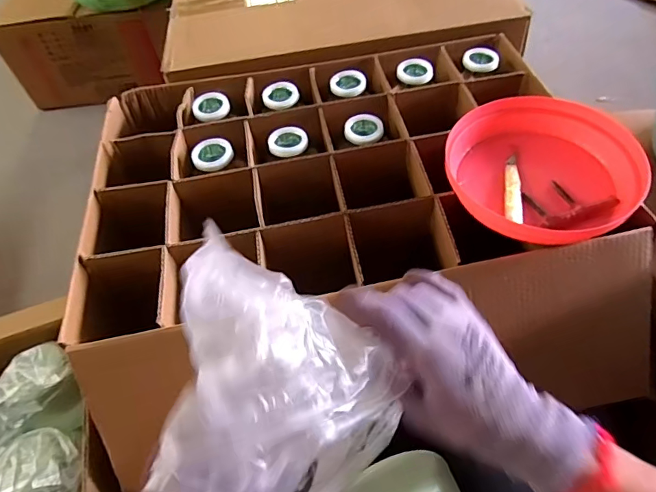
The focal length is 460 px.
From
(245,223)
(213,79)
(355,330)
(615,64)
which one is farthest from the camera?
(615,64)

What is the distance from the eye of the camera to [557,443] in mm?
267

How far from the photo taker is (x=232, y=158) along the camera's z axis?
0.690 meters

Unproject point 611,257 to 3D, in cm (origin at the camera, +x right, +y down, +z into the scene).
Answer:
(33.1, 1.4, 51.9)

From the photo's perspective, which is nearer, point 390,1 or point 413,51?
point 413,51

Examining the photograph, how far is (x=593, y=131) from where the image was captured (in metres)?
0.574

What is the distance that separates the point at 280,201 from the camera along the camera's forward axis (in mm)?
665

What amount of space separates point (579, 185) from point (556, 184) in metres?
0.026

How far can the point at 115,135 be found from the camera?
754 millimetres

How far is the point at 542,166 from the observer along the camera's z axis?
1.924 feet

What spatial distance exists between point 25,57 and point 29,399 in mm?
1166

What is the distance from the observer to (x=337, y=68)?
0.786 meters

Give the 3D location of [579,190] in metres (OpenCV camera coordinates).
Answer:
(0.311, -0.068, 0.552)

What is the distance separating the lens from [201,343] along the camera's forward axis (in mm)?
263

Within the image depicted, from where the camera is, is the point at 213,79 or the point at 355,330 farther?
the point at 213,79

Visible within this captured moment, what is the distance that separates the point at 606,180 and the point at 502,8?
1.448 ft

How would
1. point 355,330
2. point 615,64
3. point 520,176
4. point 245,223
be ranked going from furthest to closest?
1. point 615,64
2. point 245,223
3. point 520,176
4. point 355,330

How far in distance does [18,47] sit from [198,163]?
3.500ft

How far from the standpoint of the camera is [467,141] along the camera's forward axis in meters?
0.610

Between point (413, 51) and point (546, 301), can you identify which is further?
point (413, 51)

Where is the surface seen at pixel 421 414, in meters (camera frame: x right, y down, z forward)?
(0.059, 0.107, 0.287)

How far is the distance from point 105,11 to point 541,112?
4.063 feet

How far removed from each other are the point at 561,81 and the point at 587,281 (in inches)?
50.06
